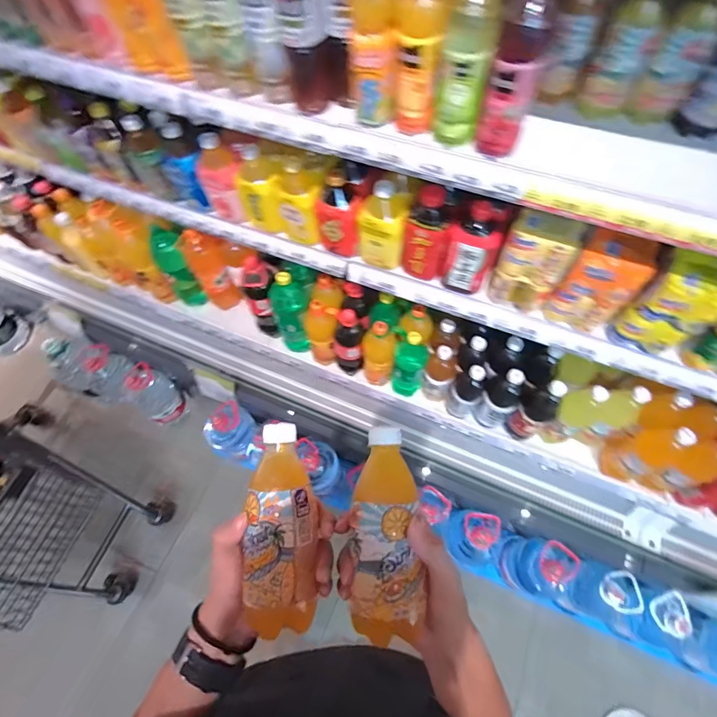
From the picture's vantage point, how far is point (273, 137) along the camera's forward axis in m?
0.689

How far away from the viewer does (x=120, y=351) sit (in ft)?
5.142

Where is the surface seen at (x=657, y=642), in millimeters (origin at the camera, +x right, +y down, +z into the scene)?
(830, 790, 1118)

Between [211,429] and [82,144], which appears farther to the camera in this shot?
[211,429]

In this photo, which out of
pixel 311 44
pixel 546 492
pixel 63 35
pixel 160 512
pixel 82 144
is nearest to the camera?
pixel 311 44

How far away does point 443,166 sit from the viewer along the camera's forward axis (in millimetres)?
600

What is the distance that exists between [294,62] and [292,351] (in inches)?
32.24

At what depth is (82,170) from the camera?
1.064 m

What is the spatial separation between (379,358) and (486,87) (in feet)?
2.288

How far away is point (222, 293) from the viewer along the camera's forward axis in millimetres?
1333

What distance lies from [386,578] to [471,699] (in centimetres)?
13.7

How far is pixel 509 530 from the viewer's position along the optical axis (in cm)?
128.9

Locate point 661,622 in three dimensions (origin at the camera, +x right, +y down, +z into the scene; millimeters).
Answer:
(764, 666, 1015)

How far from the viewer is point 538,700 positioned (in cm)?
123.9

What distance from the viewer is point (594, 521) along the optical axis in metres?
1.150

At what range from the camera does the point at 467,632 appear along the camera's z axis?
349mm

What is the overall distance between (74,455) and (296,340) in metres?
1.192

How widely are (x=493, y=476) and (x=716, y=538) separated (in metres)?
0.558

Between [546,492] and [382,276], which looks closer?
[382,276]

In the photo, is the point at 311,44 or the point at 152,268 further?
the point at 152,268

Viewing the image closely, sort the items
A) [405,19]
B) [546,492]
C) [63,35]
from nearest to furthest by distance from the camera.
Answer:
1. [405,19]
2. [63,35]
3. [546,492]

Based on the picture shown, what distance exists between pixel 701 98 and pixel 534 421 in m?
0.708

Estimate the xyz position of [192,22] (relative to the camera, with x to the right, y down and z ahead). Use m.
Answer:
(-0.247, -0.502, 0.601)
